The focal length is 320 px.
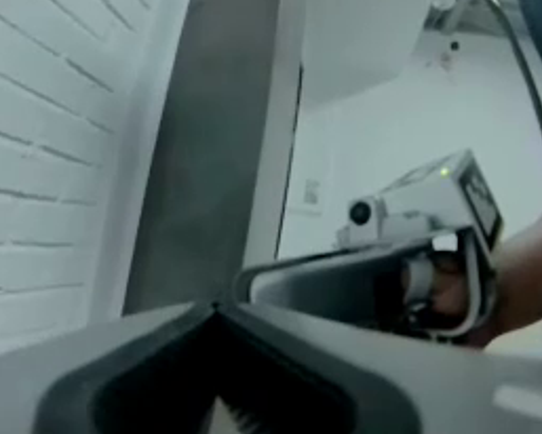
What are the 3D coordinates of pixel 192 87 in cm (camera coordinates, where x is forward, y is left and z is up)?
(53.6, 13.7, 23.7)

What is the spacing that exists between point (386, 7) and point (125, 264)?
2429 mm

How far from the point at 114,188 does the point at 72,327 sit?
0.804 feet

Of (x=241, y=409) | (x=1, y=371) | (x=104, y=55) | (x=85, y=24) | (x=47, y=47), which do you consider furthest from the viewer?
(x=104, y=55)

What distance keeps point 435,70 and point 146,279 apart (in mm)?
3596

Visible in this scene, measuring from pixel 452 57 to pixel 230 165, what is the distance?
3.622 meters

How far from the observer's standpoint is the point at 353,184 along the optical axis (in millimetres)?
3065

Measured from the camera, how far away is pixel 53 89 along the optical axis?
0.317 meters

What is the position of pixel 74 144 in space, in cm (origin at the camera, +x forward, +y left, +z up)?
(38.2, 27.3, 9.6)

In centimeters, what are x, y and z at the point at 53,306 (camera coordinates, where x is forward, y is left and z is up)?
(40.4, 31.1, -14.8)

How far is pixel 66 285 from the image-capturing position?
424 mm

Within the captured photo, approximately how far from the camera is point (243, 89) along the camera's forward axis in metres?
0.524

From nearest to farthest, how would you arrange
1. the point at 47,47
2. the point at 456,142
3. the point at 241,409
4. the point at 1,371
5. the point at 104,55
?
1. the point at 1,371
2. the point at 241,409
3. the point at 47,47
4. the point at 104,55
5. the point at 456,142

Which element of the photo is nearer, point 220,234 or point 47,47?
point 47,47

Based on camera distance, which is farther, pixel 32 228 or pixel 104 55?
pixel 104 55

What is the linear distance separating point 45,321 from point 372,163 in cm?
304.6

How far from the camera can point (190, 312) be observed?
105 mm

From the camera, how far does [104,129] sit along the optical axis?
43.6 centimetres

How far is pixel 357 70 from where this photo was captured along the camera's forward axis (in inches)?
117.50

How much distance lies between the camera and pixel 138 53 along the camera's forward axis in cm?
47.0

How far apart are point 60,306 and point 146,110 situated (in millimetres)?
362

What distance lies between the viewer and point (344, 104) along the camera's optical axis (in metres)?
3.107

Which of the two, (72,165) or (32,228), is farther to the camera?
(72,165)
